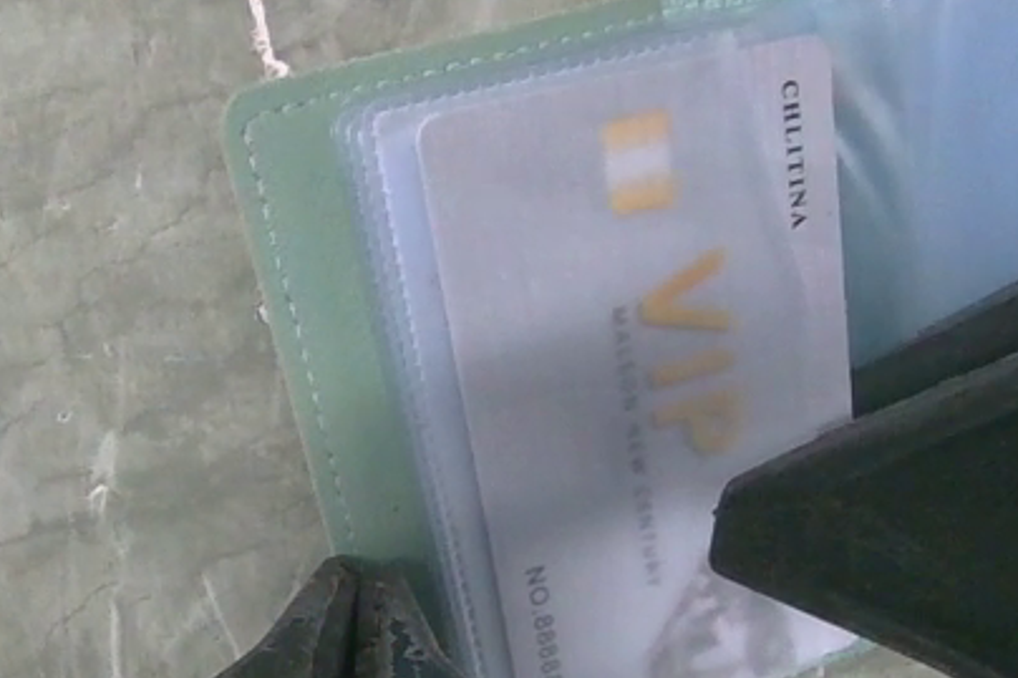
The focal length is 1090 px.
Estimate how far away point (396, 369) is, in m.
0.142
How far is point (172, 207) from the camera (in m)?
0.133
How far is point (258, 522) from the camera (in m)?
0.147
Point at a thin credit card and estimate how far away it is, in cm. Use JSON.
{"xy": [628, 175], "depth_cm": 13.4}
